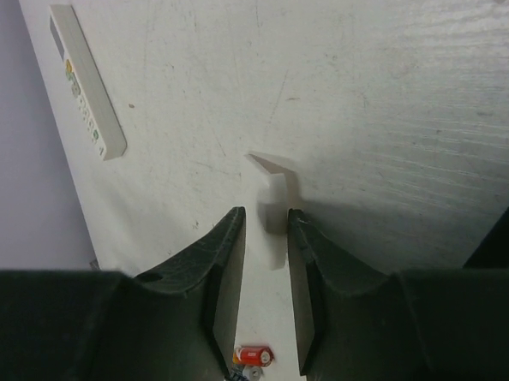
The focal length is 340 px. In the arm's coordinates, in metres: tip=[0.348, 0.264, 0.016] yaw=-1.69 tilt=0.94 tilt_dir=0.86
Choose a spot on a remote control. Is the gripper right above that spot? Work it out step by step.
Remote control: at (88, 90)
Where the gripper would land: (266, 216)
Error right in the image ≈ -0.241 m
Error up in the image ≈ 0.027 m
Image right, in the arm's axes = (cos(yaw), sin(yaw)) = (cos(-1.69), sin(-1.69)) = (-0.119, -0.993)
Image up, in the arm's axes = (-sin(yaw), cos(yaw)) = (0.993, -0.119)
Move = error right · image right + error up · image up = -0.241 · (-0.119, -0.993) + 0.027 · (0.993, -0.119) = (0.055, 0.236) m
Goal = tip + move = (0.348, 0.264) + (0.055, 0.236) = (0.403, 0.500) m
Length of the move = √(0.055² + 0.236²) = 0.242 m
Lined up (within 0.02 m)? 0.242 ≥ 0.02, so no
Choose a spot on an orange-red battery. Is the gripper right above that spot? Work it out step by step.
Orange-red battery: at (248, 355)
Where the gripper would land: (266, 216)
Error right in the image ≈ -0.022 m
Error up in the image ≈ -0.111 m
Image right, in the arm's axes = (cos(yaw), sin(yaw)) = (cos(-1.69), sin(-1.69)) = (-0.119, -0.993)
Image up, in the arm's axes = (-sin(yaw), cos(yaw)) = (0.993, -0.119)
Move = error right · image right + error up · image up = -0.022 · (-0.119, -0.993) + (-0.111) · (0.993, -0.119) = (-0.108, 0.035) m
Goal = tip + move = (0.348, 0.264) + (-0.108, 0.035) = (0.240, 0.299) m
Length of the move = √((-0.108)² + 0.035²) = 0.114 m
Lined up (within 0.02 m)? 0.114 ≥ 0.02, so no
